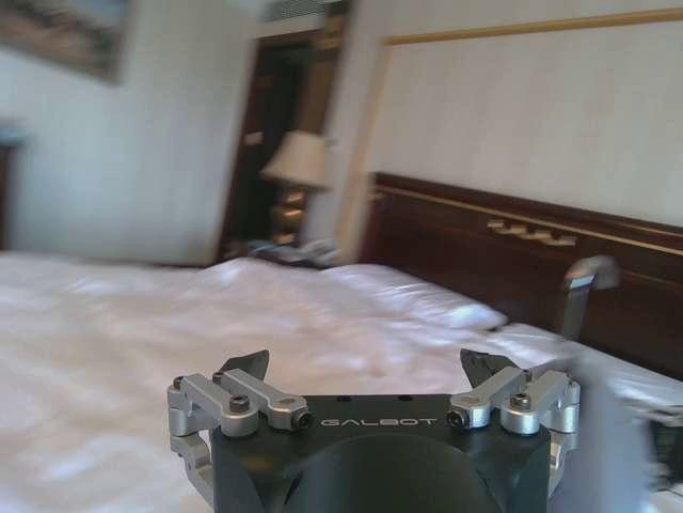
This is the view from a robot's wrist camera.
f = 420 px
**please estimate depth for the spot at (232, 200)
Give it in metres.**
~3.815 metres

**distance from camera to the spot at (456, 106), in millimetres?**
~2246 millimetres

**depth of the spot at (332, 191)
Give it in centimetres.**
~287.3 centimetres

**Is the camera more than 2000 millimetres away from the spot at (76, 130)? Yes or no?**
yes

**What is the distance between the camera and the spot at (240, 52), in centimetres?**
~359.8 centimetres

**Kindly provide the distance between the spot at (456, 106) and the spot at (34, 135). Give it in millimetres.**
~2738 millimetres

